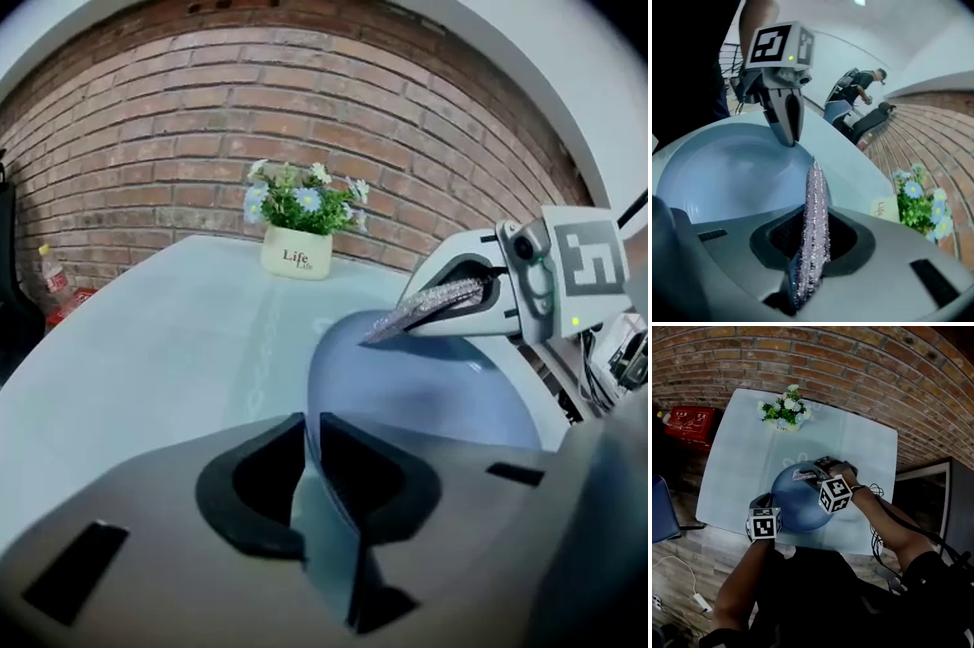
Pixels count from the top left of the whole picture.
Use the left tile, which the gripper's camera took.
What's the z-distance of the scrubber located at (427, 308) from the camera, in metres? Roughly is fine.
0.13

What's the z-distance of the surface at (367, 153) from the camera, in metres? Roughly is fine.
0.33

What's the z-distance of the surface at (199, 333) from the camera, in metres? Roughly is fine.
0.16

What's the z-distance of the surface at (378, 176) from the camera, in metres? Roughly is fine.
0.37

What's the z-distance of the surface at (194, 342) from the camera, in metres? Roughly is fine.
0.15

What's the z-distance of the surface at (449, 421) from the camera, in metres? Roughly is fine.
0.15

